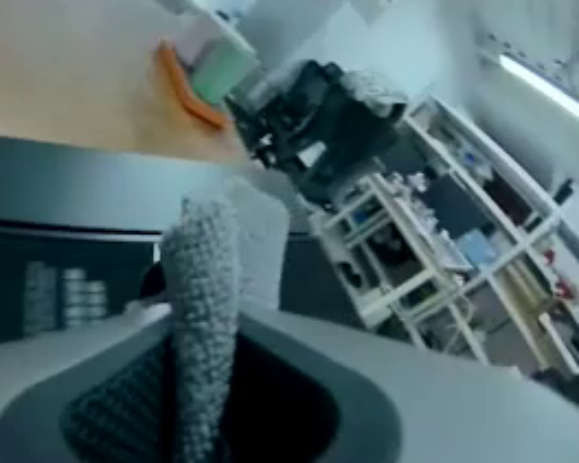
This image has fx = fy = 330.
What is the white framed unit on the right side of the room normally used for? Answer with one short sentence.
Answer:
Shelving like that is normally used for storing and organizing things.
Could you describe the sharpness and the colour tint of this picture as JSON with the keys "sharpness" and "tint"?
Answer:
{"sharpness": "blurry", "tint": "cool blue-green"}
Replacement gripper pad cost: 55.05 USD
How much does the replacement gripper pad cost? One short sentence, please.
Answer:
The replacement gripper pad costs 55.05 USD.
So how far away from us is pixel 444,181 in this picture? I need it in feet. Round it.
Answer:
11 feet
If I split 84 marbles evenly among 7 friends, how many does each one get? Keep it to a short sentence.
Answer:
Each friend gets 12 marbles.
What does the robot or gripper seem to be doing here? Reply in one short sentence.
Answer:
It seems to be handling a piece of grey, woven-looking fabric.
